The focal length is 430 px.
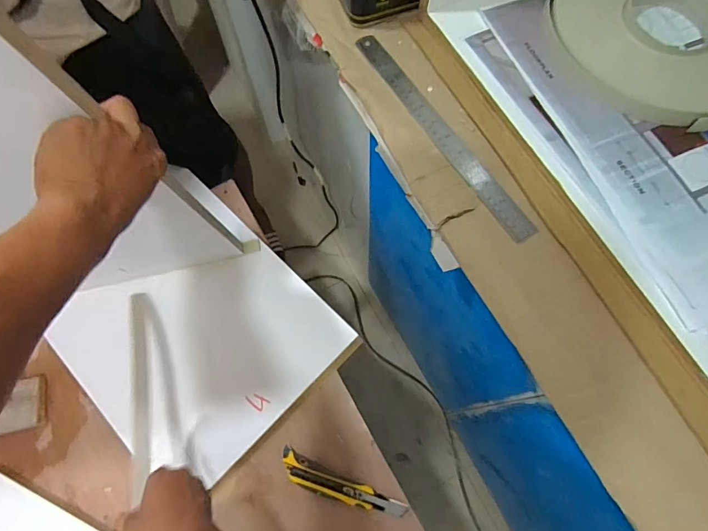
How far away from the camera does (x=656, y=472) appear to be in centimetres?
38.3

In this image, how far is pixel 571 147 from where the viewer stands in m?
0.458

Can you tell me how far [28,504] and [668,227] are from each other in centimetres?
93.4

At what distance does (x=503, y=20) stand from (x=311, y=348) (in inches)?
21.06

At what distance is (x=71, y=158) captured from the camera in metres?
0.301

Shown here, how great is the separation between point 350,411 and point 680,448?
0.425m

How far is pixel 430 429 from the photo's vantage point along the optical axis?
3.813ft

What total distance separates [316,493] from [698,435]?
0.485 m

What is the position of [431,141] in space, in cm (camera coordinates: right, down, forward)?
(9.0, -14.4, 49.8)

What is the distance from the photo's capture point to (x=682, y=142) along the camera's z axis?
0.459 meters

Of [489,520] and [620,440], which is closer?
[620,440]

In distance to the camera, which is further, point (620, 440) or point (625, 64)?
point (625, 64)

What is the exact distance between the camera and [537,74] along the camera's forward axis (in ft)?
1.633

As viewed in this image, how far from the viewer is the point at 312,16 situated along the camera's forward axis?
0.572 m

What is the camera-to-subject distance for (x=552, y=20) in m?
0.516

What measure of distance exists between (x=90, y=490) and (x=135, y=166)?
575 mm

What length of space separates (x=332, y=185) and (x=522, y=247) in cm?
74.0

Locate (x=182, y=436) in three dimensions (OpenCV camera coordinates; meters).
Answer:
(-0.262, 0.260, 0.664)

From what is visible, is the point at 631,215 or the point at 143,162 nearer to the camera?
the point at 143,162

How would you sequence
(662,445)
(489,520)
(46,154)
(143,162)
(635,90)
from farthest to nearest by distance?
1. (489,520)
2. (635,90)
3. (662,445)
4. (143,162)
5. (46,154)

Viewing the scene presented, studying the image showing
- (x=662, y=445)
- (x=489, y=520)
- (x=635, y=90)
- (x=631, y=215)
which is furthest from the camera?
(x=489, y=520)

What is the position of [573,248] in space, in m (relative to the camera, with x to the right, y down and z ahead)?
(0.223, -0.017, 0.437)

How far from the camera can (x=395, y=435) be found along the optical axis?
1198 millimetres
